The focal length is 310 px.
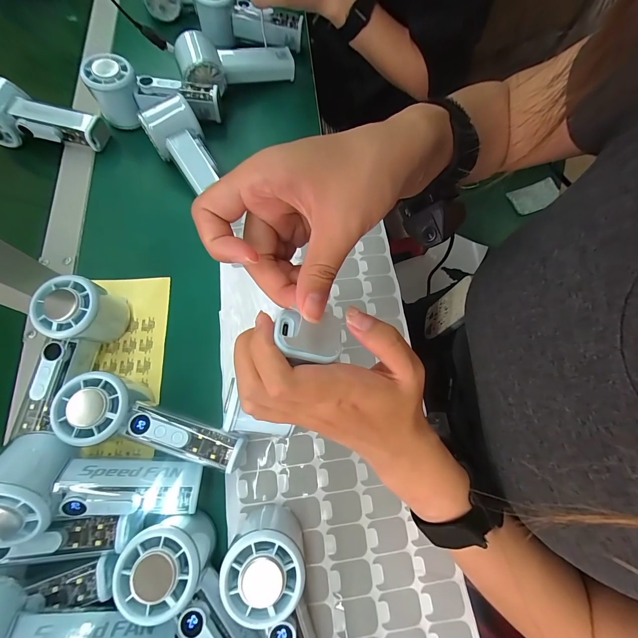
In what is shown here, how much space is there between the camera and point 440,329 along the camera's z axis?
1.332 ft

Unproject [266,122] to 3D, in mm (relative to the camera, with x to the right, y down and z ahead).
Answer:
(-76, -281, 438)

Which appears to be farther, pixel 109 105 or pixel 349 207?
pixel 109 105

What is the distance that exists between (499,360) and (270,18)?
53.3cm

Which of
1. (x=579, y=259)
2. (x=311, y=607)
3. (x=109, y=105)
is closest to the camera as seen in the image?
(x=579, y=259)

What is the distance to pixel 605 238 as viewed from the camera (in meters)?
0.171

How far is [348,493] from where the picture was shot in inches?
11.13

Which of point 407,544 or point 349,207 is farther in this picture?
point 407,544

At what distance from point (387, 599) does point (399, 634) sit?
0.080 feet

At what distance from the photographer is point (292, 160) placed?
0.149 m

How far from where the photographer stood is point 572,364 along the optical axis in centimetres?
18.2

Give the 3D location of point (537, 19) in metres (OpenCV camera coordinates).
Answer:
(0.800, -1.098, 1.122)

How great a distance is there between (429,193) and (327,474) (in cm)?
25.8

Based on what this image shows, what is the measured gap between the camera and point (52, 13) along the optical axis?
1.648 feet

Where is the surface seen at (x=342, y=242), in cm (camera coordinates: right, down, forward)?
(1.2, -3.9, 15.7)

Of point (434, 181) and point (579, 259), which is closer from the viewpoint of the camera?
point (579, 259)

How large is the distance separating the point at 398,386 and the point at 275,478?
0.564ft

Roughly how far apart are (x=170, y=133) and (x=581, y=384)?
0.446 m

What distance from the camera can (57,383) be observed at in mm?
271

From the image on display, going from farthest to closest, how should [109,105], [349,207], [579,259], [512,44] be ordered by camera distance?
1. [512,44]
2. [109,105]
3. [579,259]
4. [349,207]

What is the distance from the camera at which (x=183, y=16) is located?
1.542 feet

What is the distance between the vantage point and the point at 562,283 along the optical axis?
18.9 centimetres

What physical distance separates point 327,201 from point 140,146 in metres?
0.395
